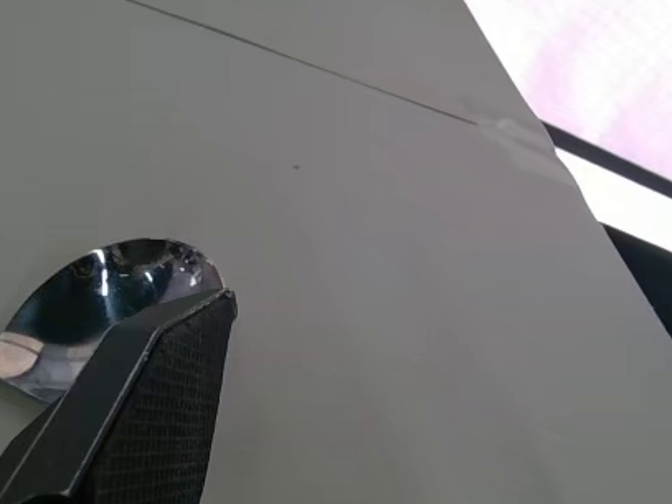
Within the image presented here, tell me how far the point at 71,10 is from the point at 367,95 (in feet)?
0.489

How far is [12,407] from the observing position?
0.138 metres

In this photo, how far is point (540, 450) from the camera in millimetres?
190

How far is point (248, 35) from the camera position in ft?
1.074

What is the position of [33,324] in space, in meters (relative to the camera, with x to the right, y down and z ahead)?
(-0.067, 0.016, 0.145)

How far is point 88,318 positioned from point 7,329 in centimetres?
1.7

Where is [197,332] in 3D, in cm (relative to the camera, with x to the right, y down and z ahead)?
(-1.8, 1.1, 8.6)

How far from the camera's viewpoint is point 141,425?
0.068 m

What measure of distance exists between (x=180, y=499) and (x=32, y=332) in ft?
0.272

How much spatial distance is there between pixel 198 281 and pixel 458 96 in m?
0.289

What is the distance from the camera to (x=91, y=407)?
0.065m

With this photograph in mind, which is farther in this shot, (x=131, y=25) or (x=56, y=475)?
(x=131, y=25)

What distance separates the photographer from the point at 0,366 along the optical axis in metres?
0.137

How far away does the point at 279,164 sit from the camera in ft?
0.824

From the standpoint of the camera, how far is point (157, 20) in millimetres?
294

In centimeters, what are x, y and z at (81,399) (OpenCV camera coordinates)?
(-2.6, 1.5, 6.6)

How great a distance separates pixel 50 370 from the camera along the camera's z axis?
14.0 cm

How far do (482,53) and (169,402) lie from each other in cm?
48.4
